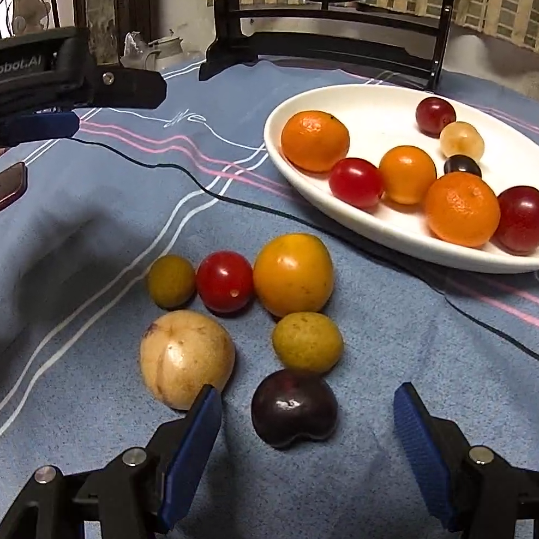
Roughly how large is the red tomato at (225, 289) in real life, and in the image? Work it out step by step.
True size: about 3.0 cm
Edges: (225, 251), (225, 316)
Size in the image = 316 - 251 = 65 px
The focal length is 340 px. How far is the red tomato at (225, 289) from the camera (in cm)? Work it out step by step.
Depth = focal length * true size / size in the image = 340 * 3.0 / 65 = 15.7 cm
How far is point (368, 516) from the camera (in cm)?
10.4
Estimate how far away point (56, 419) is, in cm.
11.6
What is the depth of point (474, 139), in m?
0.220
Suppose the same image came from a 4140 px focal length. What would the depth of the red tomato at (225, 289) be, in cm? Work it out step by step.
Depth = focal length * true size / size in the image = 4140 * 3.0 / 65 = 191.1 cm
